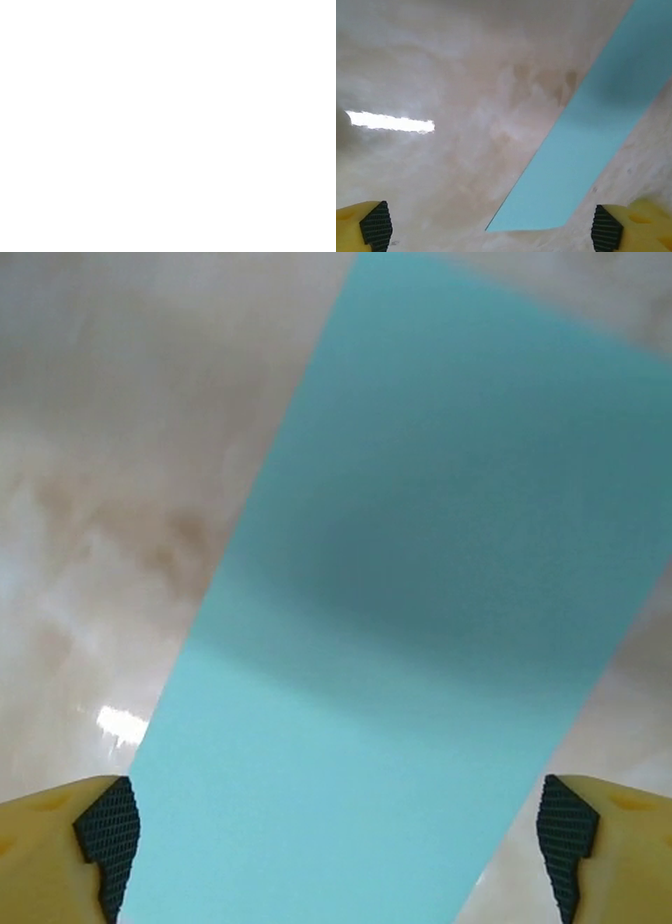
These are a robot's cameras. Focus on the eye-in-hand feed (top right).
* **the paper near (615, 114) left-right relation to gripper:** right
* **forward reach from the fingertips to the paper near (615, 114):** 11.4 cm
